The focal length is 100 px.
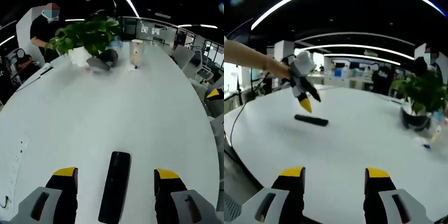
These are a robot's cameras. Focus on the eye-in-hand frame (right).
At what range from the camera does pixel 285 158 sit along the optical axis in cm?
20.8

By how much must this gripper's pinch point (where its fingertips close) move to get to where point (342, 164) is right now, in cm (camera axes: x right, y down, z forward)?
(0.8, 6.0, 9.0)

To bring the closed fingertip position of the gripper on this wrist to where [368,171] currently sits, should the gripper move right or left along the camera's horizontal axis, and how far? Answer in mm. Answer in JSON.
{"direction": "right", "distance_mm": 26}

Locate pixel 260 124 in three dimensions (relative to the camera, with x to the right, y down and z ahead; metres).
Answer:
(-0.330, 0.046, 0.336)

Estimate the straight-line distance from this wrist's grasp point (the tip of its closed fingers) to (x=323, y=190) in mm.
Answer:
95

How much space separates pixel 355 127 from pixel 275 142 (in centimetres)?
29.2

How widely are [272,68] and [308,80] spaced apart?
0.146 metres

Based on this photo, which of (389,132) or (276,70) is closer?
(276,70)

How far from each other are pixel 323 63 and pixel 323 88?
4694 mm

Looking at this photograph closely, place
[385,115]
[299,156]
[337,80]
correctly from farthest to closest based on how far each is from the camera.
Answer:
1. [337,80]
2. [385,115]
3. [299,156]

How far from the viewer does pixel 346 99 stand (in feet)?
2.317

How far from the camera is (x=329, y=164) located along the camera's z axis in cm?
21.1

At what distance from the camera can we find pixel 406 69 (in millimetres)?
3669

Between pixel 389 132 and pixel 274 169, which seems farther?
pixel 389 132

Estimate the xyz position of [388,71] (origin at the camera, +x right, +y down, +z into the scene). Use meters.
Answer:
(1.099, -0.880, 1.771)

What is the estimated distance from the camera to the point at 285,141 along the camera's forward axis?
270 millimetres

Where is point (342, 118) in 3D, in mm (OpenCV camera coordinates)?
(28, 30, 431)

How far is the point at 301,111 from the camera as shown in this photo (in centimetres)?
47.7

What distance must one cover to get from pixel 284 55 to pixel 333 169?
4324 millimetres

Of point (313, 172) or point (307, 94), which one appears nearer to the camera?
point (313, 172)

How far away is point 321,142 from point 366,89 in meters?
4.185

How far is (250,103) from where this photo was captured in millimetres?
583

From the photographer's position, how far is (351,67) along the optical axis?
4.743 m

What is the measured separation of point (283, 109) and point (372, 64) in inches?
198.45

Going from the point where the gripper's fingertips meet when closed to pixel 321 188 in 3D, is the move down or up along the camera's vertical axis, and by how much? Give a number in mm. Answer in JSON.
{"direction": "down", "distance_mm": 84}

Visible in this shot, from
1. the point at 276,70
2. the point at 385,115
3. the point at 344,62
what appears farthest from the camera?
the point at 344,62

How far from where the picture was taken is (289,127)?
13.41 inches
